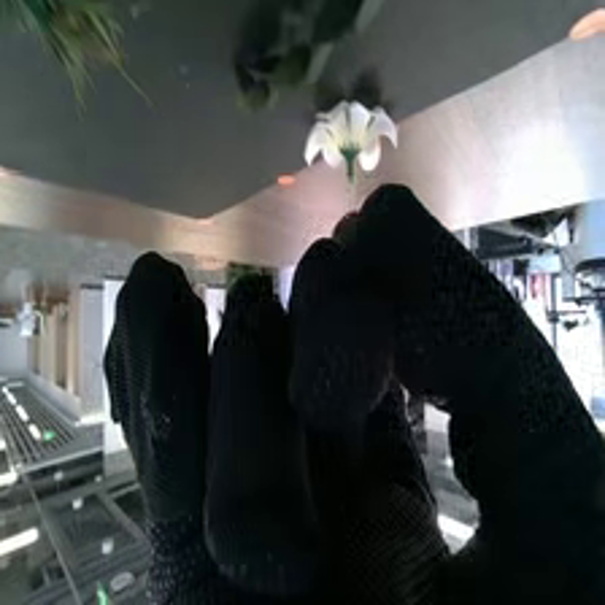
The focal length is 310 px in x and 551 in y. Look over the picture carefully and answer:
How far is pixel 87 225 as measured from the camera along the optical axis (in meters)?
0.301

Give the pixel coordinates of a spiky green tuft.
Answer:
(85, 39)

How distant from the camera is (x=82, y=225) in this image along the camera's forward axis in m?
0.300

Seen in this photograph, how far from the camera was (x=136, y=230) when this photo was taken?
0.327 meters

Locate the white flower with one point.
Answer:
(352, 133)
